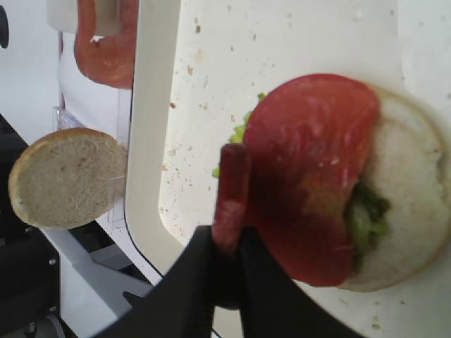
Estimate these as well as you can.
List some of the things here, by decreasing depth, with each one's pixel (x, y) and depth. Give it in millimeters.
- clear plastic container: [86, 103]; 326 mm
- white tray: [202, 65]; 205 mm
- green lettuce: [237, 136]; 159 mm
- green lettuce: [365, 212]; 127 mm
- bottom burger bun: [406, 165]; 122 mm

